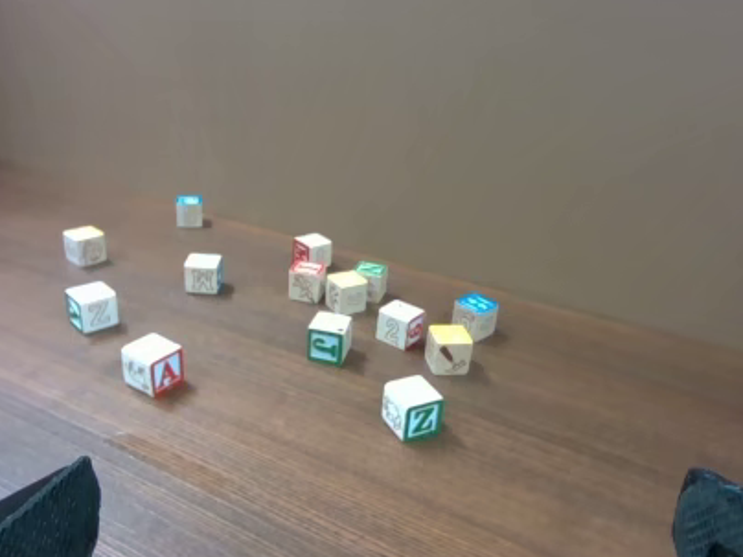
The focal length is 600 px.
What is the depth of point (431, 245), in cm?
67.0
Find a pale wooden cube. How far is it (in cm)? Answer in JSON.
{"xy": [92, 307], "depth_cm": 48.1}
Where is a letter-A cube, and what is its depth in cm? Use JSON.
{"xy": [149, 355], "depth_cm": 41.5}
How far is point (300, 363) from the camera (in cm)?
47.5
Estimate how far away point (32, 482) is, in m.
0.336
